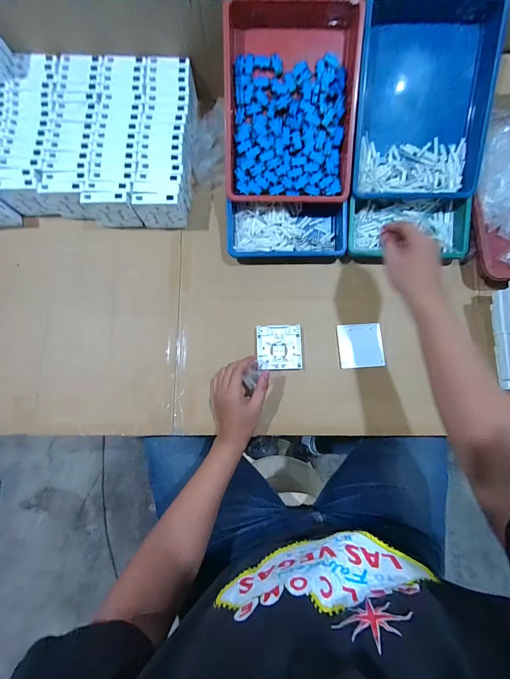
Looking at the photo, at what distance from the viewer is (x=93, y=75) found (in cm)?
58.1

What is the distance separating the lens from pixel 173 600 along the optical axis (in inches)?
13.39

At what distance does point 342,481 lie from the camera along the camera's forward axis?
558 millimetres

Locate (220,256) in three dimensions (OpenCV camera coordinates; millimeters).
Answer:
(-73, -177, 614)

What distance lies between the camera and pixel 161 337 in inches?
22.70

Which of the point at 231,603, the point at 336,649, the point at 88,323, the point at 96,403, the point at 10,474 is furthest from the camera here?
the point at 10,474

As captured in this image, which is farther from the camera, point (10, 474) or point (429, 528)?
point (10, 474)

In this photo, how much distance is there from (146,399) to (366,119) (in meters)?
0.683

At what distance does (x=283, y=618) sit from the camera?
246 mm

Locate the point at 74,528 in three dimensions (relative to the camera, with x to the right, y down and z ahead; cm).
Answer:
(-73.5, 77.0, 117.6)

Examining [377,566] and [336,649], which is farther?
[377,566]

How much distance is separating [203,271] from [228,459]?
37.0cm

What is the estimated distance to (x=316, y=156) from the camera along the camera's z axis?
0.553 m

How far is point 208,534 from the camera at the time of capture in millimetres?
408

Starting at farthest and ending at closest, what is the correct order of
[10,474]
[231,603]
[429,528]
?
1. [10,474]
2. [429,528]
3. [231,603]

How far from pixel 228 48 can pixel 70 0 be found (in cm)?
33.1

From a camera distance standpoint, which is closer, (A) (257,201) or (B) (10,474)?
(A) (257,201)

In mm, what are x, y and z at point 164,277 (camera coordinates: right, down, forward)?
(-188, -129, 601)

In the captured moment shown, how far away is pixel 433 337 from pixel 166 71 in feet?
2.316

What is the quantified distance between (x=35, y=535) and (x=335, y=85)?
5.752ft

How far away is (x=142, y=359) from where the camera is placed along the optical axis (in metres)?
0.575

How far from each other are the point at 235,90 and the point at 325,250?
33.8 cm

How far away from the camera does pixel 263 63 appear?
525 mm
